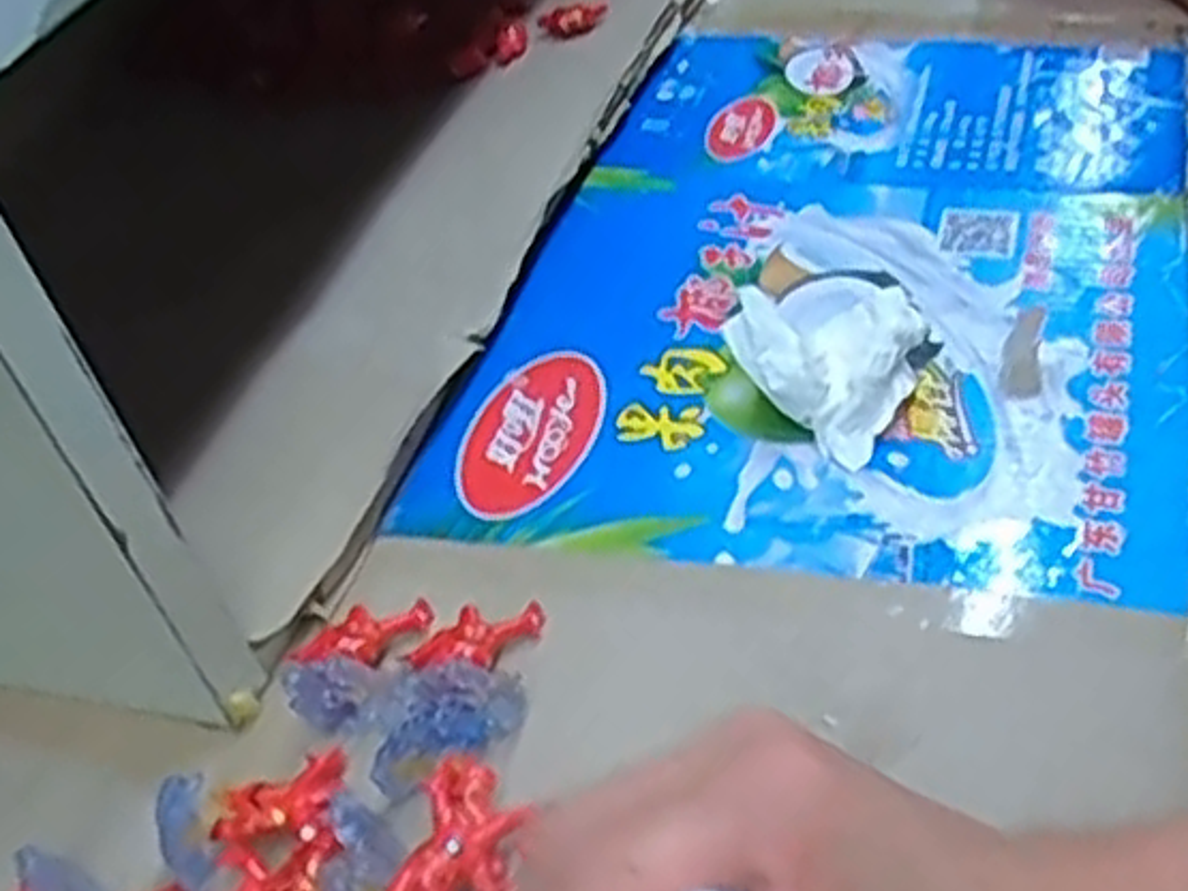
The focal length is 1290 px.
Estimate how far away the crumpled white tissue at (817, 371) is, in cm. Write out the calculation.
Endpoints: (741, 289), (889, 426)
True size ~ 8.0 cm
Size in pixels = sqrt((889 - 741)**2 + (426 - 289)**2) = 202 px
Distance from the camera = focal length * true size / size in pixels = 1290 * 8.0 / 202 = 51.1 cm
